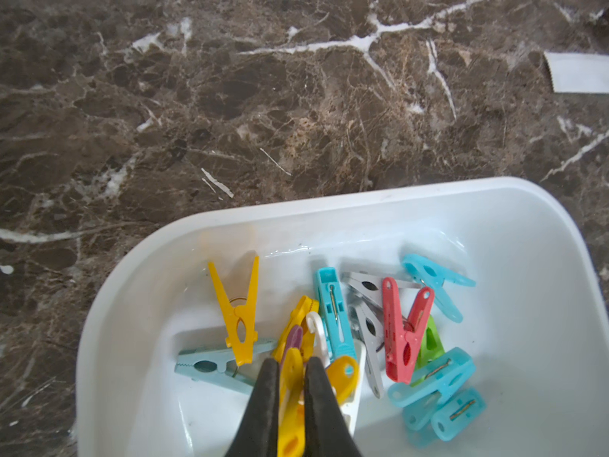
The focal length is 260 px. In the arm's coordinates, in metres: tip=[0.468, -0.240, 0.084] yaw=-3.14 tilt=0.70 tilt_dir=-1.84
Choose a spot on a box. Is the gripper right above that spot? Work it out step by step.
Box: at (323, 203)
Going straight down, the gripper lands at: (287, 367)
Gap right in the picture ~ 0.014 m
Gap up in the picture ~ 0.062 m
Picture right, in the arm's axes = (cos(yaw), sin(yaw)) = (cos(-3.14), sin(-3.14)) = (-1.000, -0.002)
Picture up, in the arm's axes = (-sin(yaw), cos(yaw)) = (0.002, -1.000)
Move = gap right * picture right + gap up * picture up = 0.014 * (-1.000, -0.002) + 0.062 * (0.002, -1.000) = (-0.014, -0.062) m
Target = tip + move = (0.468, -0.240) + (-0.014, -0.062) = (0.454, -0.302) m
Length of the move = sqrt((-0.014)**2 + (-0.062)**2) = 0.064 m
Lined up (within 0.02 m)? 0.064 >= 0.02, so no
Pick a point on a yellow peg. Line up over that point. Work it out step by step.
Yellow peg: at (290, 415)
Going straight down, the gripper lands at: (287, 367)
Gap right in the picture ~ 0.000 m
Gap up in the picture ~ -0.013 m
Picture right, in the arm's axes = (cos(yaw), sin(yaw)) = (cos(-3.14), sin(-3.14)) = (-1.000, -0.002)
Picture up, in the arm's axes = (-sin(yaw), cos(yaw)) = (0.002, -1.000)
Move = gap right * picture right + gap up * picture up = 0.000 * (-1.000, -0.002) + (-0.013) * (0.002, -1.000) = (0.000, 0.013) m
Target = tip + move = (0.468, -0.240) + (0.000, 0.013) = (0.468, -0.227) m
Length of the move = sqrt(0.000**2 + 0.013**2) = 0.013 m
Already lined up (within 0.02 m)? 0.013 < 0.02, so yes
